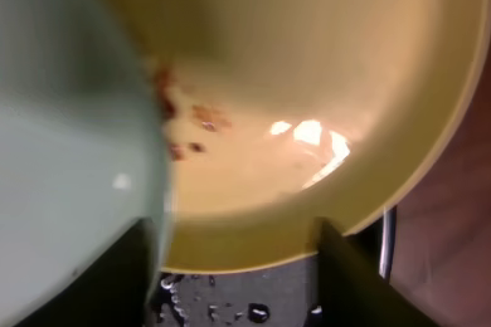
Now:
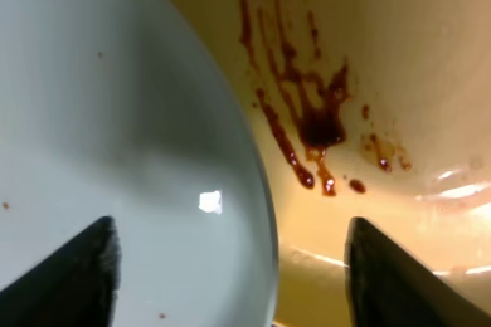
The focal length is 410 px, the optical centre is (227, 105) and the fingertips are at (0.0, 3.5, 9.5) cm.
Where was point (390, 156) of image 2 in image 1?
[211, 119]
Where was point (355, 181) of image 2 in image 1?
[194, 144]
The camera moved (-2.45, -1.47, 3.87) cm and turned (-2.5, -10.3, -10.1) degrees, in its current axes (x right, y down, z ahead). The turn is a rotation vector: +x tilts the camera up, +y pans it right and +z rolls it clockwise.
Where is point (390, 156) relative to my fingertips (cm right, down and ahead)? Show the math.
Same point in image 1: (211, 119)
Lens distortion: small
Corrected for the turn = (211, 119) rotated by (2.5, 10.3, 10.1) degrees = (284, 105)
Parallax in x = 284 - 390 = -106 px
Pixels from centre = 284 - 227 = 57 px
Depth = (focal length * move right - pixels from centre * move ahead) / parallax = (410 * (-2.45) - 57 * 3.87) / (-106) = (-1004.5 - 220.59) / (-106) = -1225.09 / (-106) = 11.6 cm
Right of the camera = (x - centre x) * depth / focal length = (390 - 227) * 11.6 / 410 = 4.6 cm
Down from the camera = (y - centre y) * depth / focal length = (156 - 105) * 11.6 / 410 = 1.4 cm
From the fingertips = (right, down, depth) - fingertips = (4.6, 1.4, 11.6) - (0.0, 3.5, 9.5) = (4.6, -2.1, 2.1) cm
Would closing now pinch that exact spot? no
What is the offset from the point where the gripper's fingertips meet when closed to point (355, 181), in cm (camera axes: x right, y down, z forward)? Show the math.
Same point in image 1: (194, 144)
Lens distortion: small
Corrected for the turn = (194, 144) rotated by (2.5, 10.3, 10.1) degrees = (263, 126)
Parallax in x = 263 - 355 = -92 px
Pixels from centre = 263 - 227 = 36 px
Depth = (focal length * move right - pixels from centre * move ahead) / parallax = (410 * (-2.45) - 36 * 3.87) / (-92) = (-1004.5 - 139.32) / (-92) = -1143.82 / (-92) = 12.4 cm
Right of the camera = (x - centre x) * depth / focal length = (355 - 227) * 12.4 / 410 = 3.9 cm
Down from the camera = (y - centre y) * depth / focal length = (181 - 105) * 12.4 / 410 = 2.3 cm
From the fingertips = (right, down, depth) - fingertips = (3.9, 2.3, 12.4) - (0.0, 3.5, 9.5) = (3.9, -1.2, 2.9) cm
Would closing now pinch that exact spot? no
